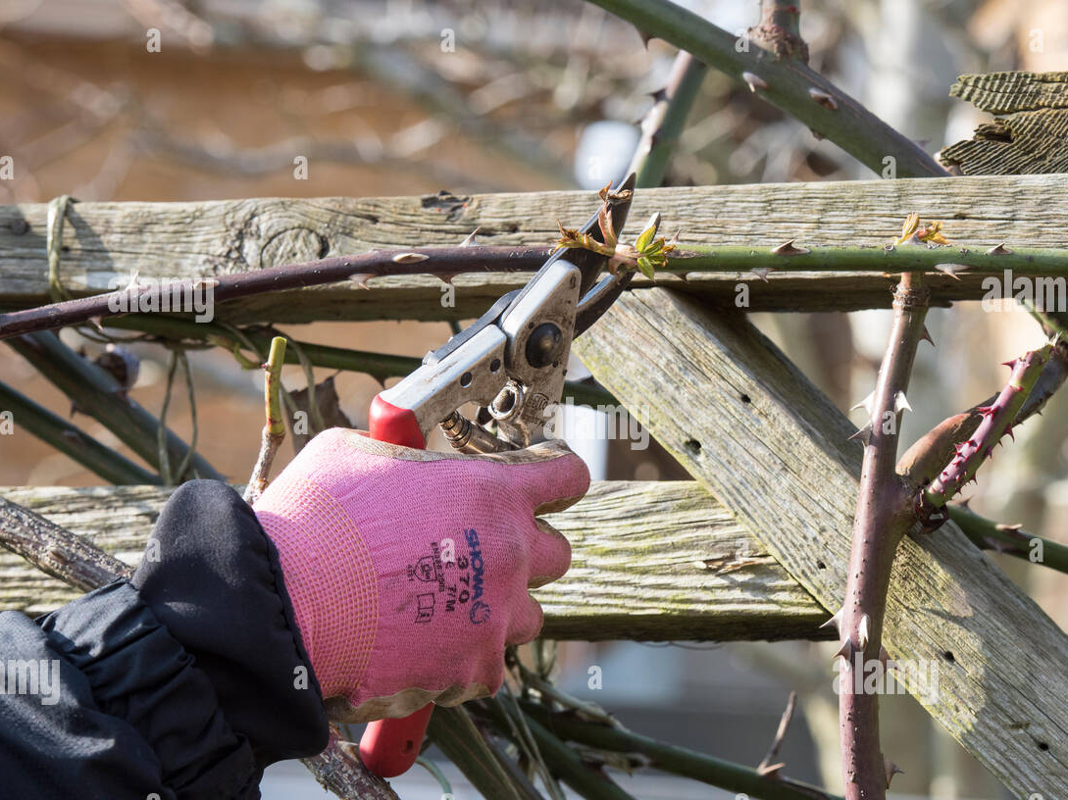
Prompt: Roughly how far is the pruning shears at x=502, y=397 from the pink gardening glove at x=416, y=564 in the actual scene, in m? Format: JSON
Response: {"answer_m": 0.072}

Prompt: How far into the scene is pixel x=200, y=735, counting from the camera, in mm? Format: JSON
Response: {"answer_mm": 500}

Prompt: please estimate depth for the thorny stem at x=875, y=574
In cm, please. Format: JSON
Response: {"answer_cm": 55.1}

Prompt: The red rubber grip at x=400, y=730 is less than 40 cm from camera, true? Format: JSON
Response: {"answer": false}

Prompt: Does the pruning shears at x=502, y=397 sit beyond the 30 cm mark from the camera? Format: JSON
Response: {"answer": true}

